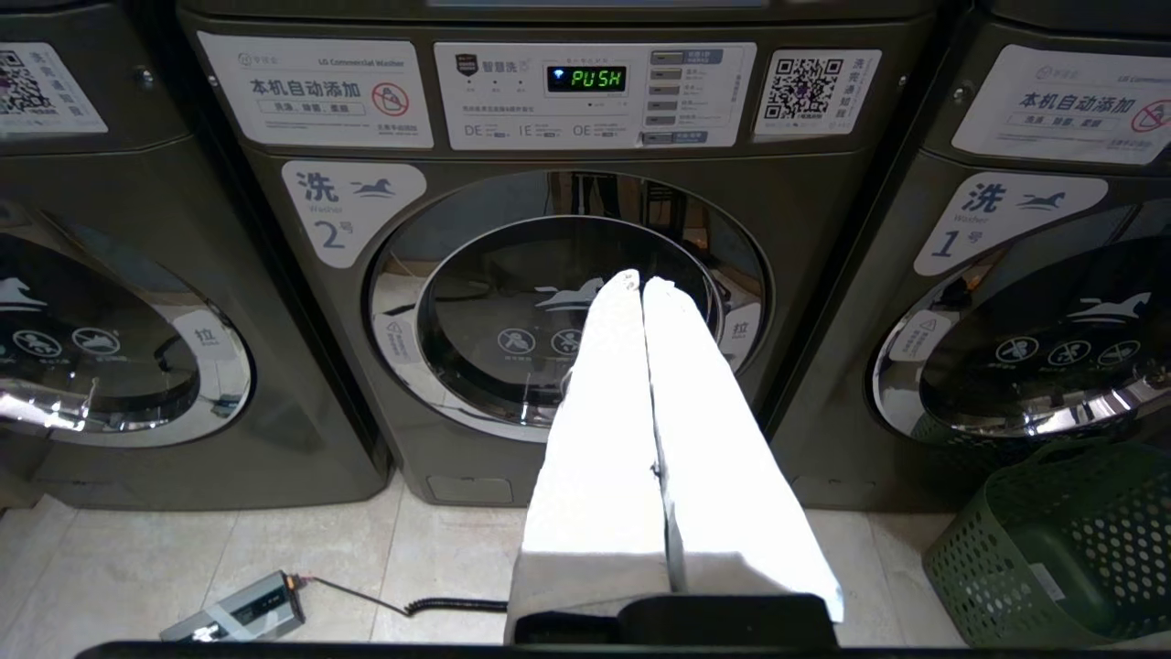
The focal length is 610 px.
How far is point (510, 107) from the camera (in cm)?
55.3
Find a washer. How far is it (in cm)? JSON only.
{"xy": [586, 275], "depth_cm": 75.9}
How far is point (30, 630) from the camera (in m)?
1.100
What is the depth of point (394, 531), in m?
1.234
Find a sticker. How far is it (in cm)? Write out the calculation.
Location: (316, 91)
Edge pixels: (221, 87), (423, 97)
Span in pixels = √((423 - 221)² + (97 - 87)²) = 202 px
Physical span ≈ 18.2 cm
Depth = focal length × physical span / span in pixels = 610 × 18.2 / 202 = 55.0 cm
